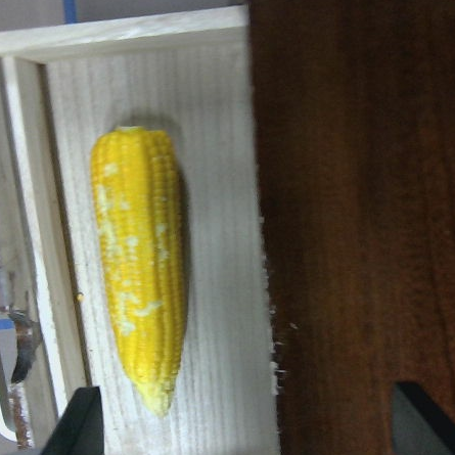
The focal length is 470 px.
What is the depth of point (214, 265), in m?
0.319
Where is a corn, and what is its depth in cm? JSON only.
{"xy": [134, 174], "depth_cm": 26.1}
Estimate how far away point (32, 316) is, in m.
0.275
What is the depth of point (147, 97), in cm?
29.4
